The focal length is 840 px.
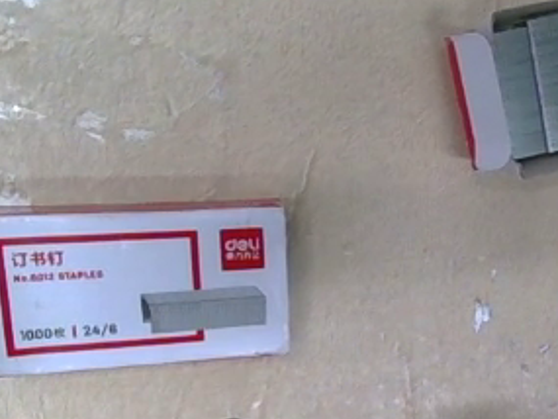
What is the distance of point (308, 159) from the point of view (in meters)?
0.219

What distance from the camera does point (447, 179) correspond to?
22.4 cm

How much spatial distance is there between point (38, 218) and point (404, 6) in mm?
101

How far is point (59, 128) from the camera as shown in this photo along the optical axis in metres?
0.213

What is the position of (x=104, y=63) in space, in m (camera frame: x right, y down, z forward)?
(-0.038, -0.033, 0.212)

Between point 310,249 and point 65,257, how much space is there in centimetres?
5.9

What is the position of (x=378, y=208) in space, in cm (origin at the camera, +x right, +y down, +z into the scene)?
(2.7, 0.0, 22.3)

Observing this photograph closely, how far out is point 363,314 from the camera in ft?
0.741

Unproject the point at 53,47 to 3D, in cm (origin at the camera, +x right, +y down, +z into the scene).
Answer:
(-4.9, -3.6, 21.0)

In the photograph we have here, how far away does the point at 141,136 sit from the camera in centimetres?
21.5

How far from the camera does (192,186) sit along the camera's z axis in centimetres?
21.7

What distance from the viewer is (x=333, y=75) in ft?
0.713

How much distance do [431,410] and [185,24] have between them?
119 millimetres

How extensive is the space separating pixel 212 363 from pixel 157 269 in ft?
0.114

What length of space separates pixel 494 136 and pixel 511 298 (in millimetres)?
47

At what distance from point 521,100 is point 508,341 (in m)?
0.068

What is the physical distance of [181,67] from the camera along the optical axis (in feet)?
0.701

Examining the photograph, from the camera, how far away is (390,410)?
0.755 ft
